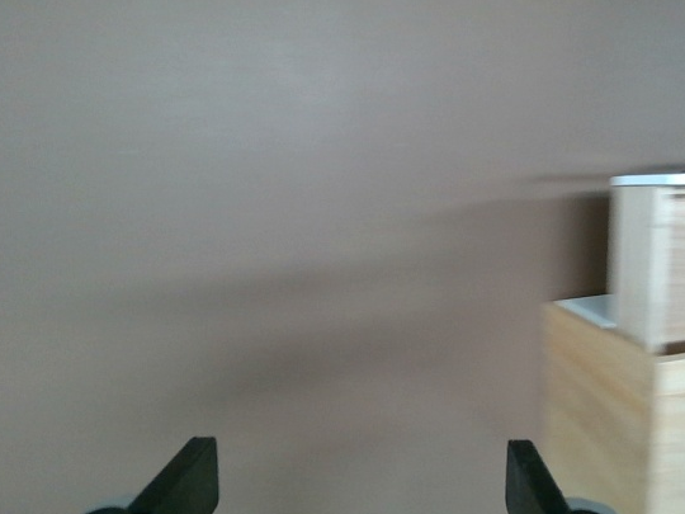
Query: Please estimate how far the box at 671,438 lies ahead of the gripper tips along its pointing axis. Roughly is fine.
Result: ~27 centimetres.
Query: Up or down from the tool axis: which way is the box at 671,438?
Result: Down.
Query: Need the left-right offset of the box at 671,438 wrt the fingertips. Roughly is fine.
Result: 26 centimetres right.
